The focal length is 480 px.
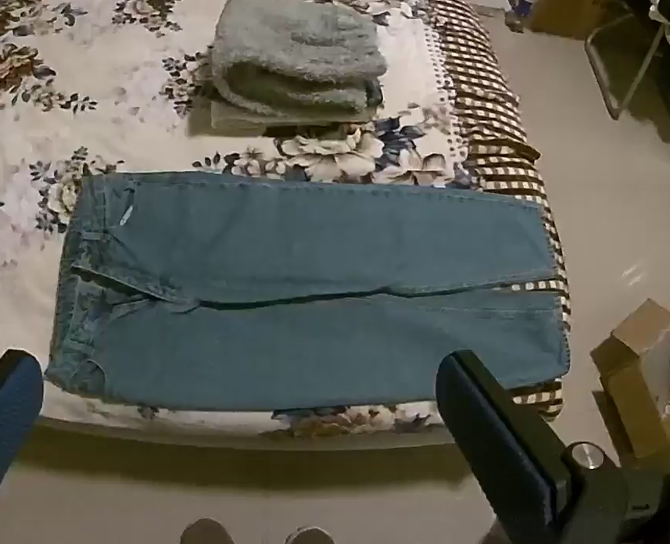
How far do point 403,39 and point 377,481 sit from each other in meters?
1.027

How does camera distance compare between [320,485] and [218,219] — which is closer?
[218,219]

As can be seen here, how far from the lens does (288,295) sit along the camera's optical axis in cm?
73.7

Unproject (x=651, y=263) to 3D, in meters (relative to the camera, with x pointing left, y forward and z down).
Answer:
(-1.213, 1.553, 0.009)

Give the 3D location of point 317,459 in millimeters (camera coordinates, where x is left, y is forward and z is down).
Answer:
(29, 1077, 440)

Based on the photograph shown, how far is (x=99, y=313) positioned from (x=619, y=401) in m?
1.372

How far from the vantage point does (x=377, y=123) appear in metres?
0.891

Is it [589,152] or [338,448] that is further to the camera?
[589,152]

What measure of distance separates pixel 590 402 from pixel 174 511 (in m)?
1.187

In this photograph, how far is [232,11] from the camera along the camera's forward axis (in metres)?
0.787

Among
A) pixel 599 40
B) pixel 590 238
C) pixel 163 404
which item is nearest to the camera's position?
pixel 163 404

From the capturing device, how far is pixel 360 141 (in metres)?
0.869

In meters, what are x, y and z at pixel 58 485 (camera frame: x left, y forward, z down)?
(0.618, 0.927, 0.529)

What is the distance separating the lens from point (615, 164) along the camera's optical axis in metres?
1.734

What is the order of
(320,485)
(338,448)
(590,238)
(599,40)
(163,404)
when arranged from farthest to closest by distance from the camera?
(599,40) > (590,238) > (320,485) > (338,448) > (163,404)

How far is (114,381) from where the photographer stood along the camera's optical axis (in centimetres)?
66.0

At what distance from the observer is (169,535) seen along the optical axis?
0.949m

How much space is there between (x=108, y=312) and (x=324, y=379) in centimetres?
34.8

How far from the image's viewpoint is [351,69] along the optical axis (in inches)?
30.02

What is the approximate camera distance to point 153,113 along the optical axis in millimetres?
846

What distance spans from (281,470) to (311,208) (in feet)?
2.057

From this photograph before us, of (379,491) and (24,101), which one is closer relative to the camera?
(24,101)

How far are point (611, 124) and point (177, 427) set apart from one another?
2060 mm
